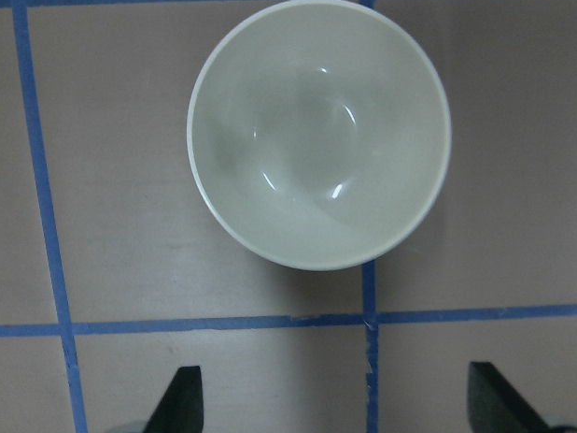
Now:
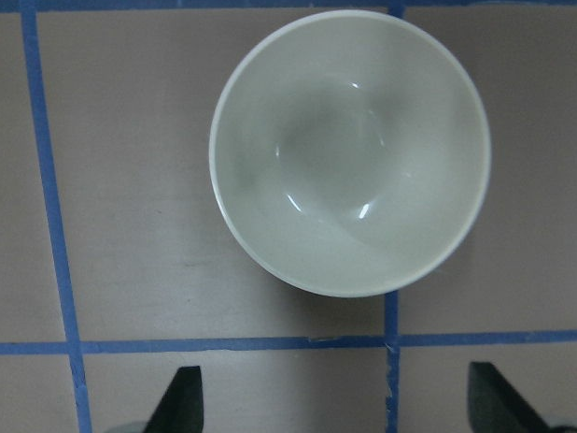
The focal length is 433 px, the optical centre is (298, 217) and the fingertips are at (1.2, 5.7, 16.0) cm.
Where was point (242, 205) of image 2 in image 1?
[222, 187]
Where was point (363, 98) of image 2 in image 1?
[336, 84]
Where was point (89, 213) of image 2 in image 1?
[78, 199]
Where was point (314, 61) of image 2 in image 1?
[286, 47]
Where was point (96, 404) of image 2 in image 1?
[88, 383]
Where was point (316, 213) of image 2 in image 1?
[294, 194]
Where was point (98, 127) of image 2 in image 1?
[86, 116]
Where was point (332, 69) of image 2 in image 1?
[305, 55]
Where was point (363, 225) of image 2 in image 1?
[337, 204]
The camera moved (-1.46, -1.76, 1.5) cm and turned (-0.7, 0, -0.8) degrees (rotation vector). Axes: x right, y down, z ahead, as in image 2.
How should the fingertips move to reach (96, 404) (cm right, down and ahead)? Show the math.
Match in image 1: (88, 383)
Lens distortion: small
With the camera's turn undone = (88, 383) rotated by (0.7, 0, 0.8) degrees = (87, 374)
Shift in y = 374 − 404 = -30 px
Pixels from centre = 374 − 217 = 157 px
Depth = (focal length × move down − pixels from centre × move ahead) / shift = (433 × (-1.76) − 157 × 1.5) / (-30) = (-762.08 − 235.5) / (-30) = -997.58 / (-30) = 33.3 cm
Right of the camera = (x − centre x) × depth / focal length = (96 − 298) × 33.3 / 433 = -15.5 cm
Down from the camera = (y − centre y) × depth / focal length = (404 − 217) × 33.3 / 433 = 14.4 cm
Offset = (right, down, depth) − fingertips = (-15.5, 14.4, 33.3) − (1.2, 5.7, 16.0) = (-16.7, 8.7, 17.3) cm
If I closed now, would that point be between the fingertips? no
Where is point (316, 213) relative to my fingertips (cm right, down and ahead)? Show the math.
Match in image 1: (294, 194)
Lens distortion: small
With the camera's turn undone = (294, 194) rotated by (0.7, 0, 0.8) degrees = (294, 189)
Shift in y = 189 − 213 = -24 px
Pixels from centre = 189 − 217 = -28 px
Depth = (focal length × move down − pixels from centre × move ahead) / shift = (433 × (-1.76) − (-28) × 1.5) / (-24) = (-762.08 − (-42)) / (-24) = -720.08 / (-24) = 30.0 cm
Right of the camera = (x − centre x) × depth / focal length = (316 − 298) × 30.0 / 433 = 1.2 cm
Down from the camera = (y − centre y) × depth / focal length = (213 − 217) × 30.0 / 433 = -0.3 cm
Offset = (right, down, depth) − fingertips = (1.2, -0.3, 30.0) − (1.2, 5.7, 16.0) = (0.0, -6.0, 14.0) cm
If I closed now, would that point be between the fingertips? no
